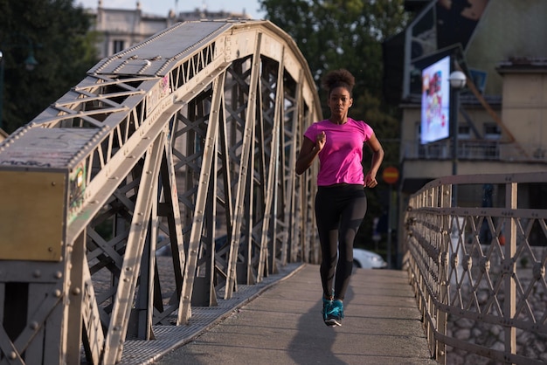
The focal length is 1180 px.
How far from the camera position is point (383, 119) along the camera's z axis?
2527 inches

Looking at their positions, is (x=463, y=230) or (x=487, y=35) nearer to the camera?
(x=463, y=230)

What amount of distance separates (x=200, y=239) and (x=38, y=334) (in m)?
4.08

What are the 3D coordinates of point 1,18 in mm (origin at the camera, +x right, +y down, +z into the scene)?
(-10623, -6394, 45906)

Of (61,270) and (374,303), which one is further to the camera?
(374,303)

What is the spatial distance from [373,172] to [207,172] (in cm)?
188

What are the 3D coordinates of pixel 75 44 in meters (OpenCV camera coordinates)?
(-9.89, -6.87, 58.75)

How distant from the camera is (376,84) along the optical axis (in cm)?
7169

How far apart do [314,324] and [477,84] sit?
140 ft

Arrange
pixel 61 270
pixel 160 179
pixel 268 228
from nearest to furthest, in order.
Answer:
pixel 61 270, pixel 160 179, pixel 268 228

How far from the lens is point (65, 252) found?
5891 millimetres

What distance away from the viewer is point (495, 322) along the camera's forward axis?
729 cm

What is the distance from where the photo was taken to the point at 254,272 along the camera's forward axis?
15141mm

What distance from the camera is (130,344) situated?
800 centimetres

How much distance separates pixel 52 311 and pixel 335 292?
299 centimetres

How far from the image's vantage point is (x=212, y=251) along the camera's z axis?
35.7 feet

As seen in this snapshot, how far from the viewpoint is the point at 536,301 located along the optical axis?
10.8 metres

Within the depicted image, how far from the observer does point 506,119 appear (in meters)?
47.1

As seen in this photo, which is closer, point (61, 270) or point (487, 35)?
point (61, 270)

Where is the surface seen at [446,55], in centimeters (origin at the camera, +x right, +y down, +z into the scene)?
(747, -547, 5062)

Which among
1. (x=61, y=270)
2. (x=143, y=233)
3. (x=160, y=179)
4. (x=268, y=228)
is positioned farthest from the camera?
(x=268, y=228)

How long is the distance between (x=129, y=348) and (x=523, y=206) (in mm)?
2752

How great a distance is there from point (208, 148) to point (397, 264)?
35639 millimetres
